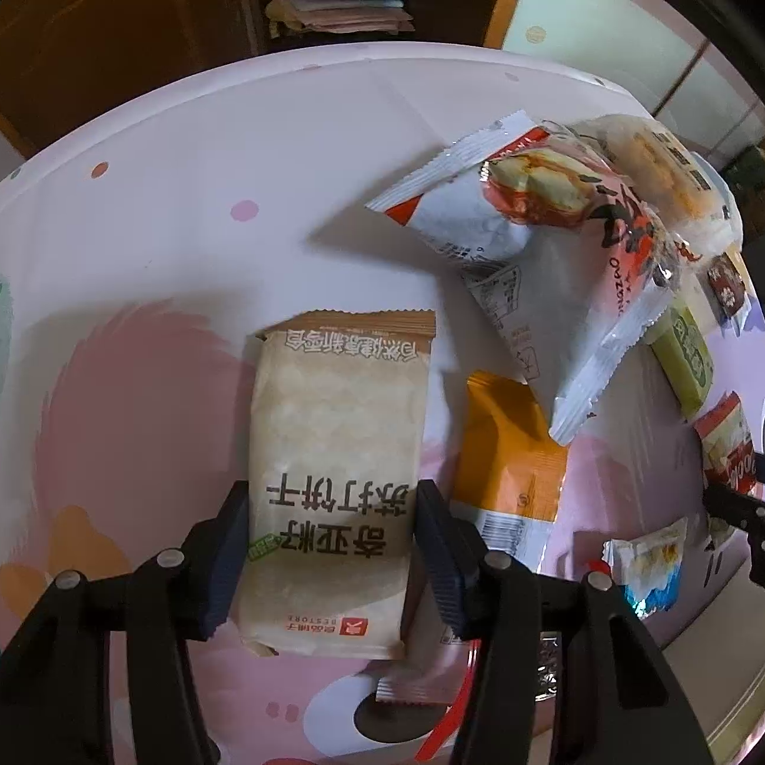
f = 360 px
the tall beige cracker packet @ x=342, y=383 width (real):
5.1 cm
depth of the tall beige cracker packet @ x=342, y=383:
11.2 cm
